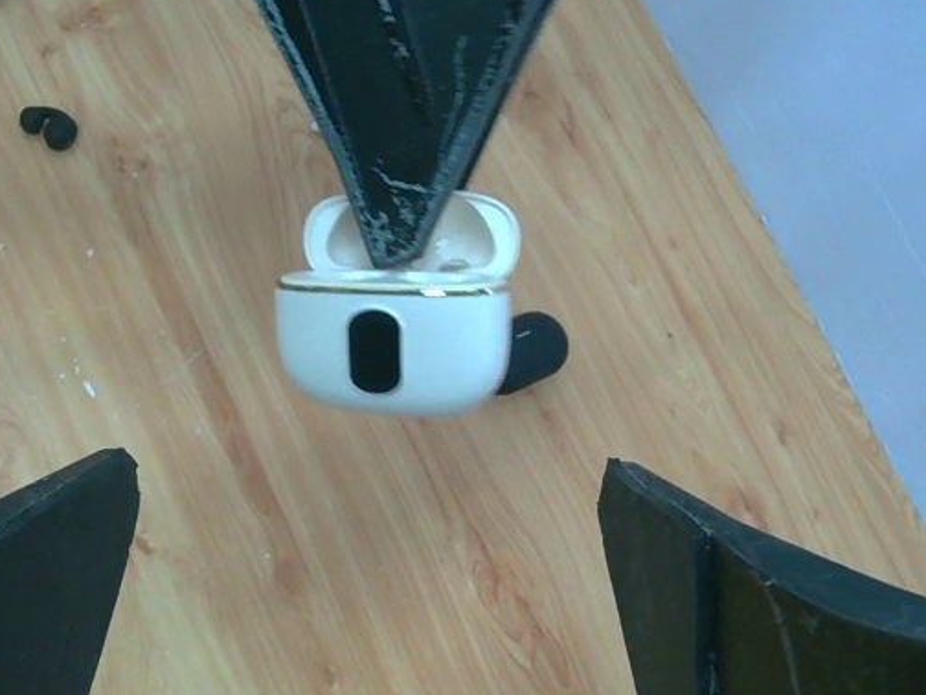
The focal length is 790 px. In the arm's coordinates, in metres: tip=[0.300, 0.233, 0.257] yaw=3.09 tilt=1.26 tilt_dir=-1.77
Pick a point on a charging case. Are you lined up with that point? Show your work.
Charging case: pixel (395, 335)
Spot straight below the gripper: (171, 591)
Error right in the image ≈ 0.008 m
Error up in the image ≈ 0.032 m
Image right, in the arm's axes = (cos(yaw), sin(yaw)) = (cos(3.09), sin(3.09)) = (-0.999, 0.052)
Image up, in the arm's axes = (-sin(yaw), cos(yaw)) = (-0.052, -0.999)
Move = error right × image right + error up × image up = 0.008 × (-0.999, 0.052) + 0.032 × (-0.052, -0.999) = (-0.010, -0.032) m
Goal = tip + move = (0.300, 0.233) + (-0.010, -0.032) = (0.290, 0.201) m
Length of the move = √((-0.010)² + (-0.032)²) = 0.034 m
Lined up (within 0.02 m)? 0.034 ≥ 0.02, so no
